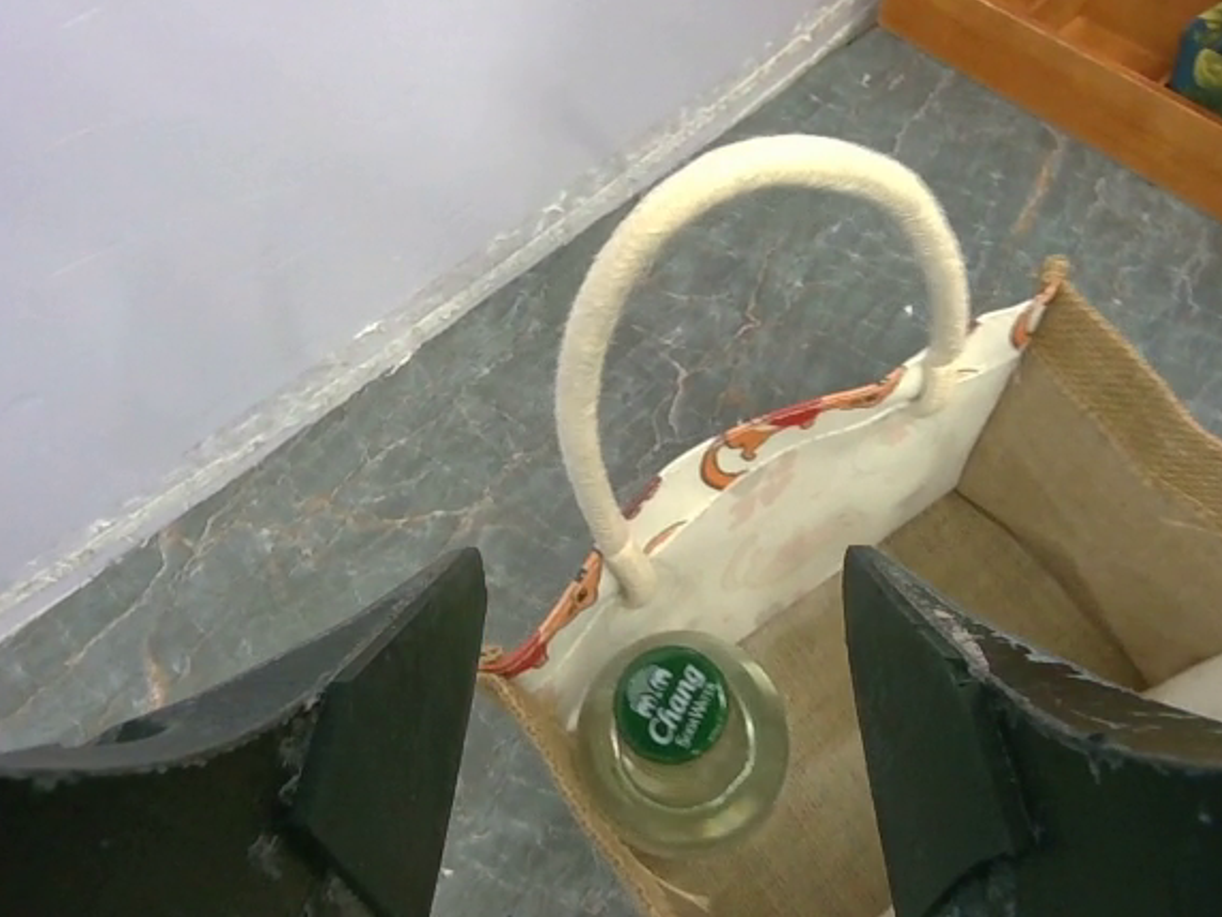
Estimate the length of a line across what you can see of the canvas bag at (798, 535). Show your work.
True span ≈ 20.0 cm
Edge pixels: (522, 725), (1106, 325)
Span in pixels = √((1106 − 522)² + (725 − 325)²) = 708 px
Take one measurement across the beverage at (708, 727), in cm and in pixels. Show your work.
True span ≈ 5.8 cm
Edge pixels: (597, 796), (774, 688)
Span in pixels = √((774 − 597)² + (796 − 688)²) = 207 px
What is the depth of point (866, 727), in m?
0.13
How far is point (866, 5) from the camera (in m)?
0.52
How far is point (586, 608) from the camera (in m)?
0.23
